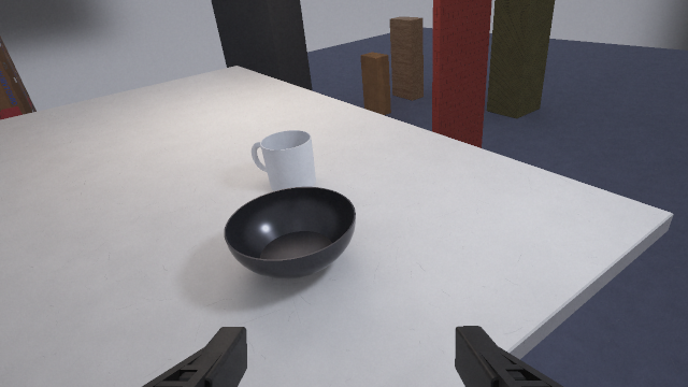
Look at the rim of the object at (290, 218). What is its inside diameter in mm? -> 156
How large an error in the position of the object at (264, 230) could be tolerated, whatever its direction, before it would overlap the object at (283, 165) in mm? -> 89
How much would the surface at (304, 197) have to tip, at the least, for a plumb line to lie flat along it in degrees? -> 14
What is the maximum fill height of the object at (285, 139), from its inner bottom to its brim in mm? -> 75
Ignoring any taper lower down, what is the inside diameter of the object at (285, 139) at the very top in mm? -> 80
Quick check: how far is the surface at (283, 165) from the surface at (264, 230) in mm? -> 134
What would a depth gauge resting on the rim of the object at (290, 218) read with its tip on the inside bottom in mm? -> 52
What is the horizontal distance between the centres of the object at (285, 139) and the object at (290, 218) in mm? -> 211
